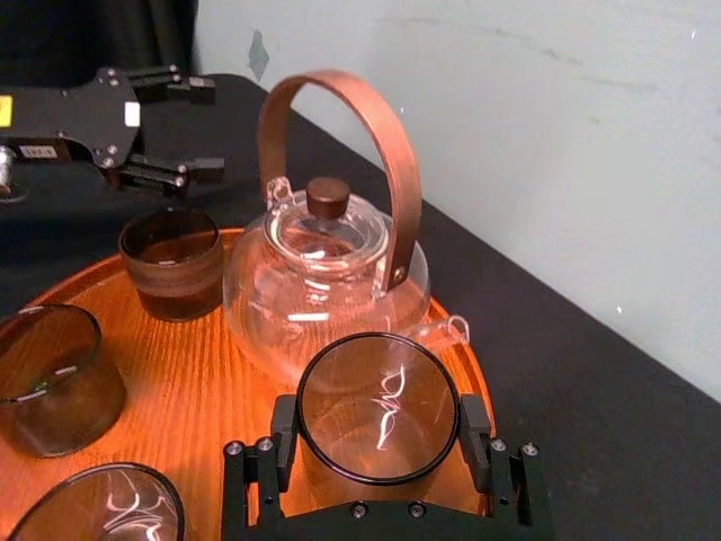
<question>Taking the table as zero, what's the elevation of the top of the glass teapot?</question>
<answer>18.6 centimetres.</answer>
